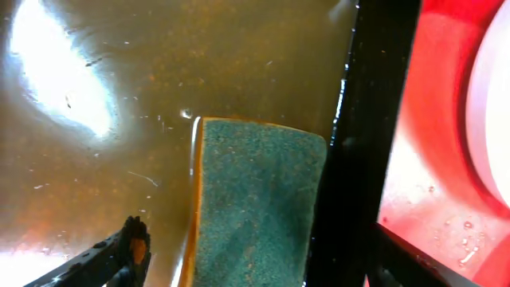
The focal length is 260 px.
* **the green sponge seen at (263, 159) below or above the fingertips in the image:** above
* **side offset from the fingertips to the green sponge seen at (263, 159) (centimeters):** 0.4 to the right
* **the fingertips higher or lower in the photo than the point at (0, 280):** higher
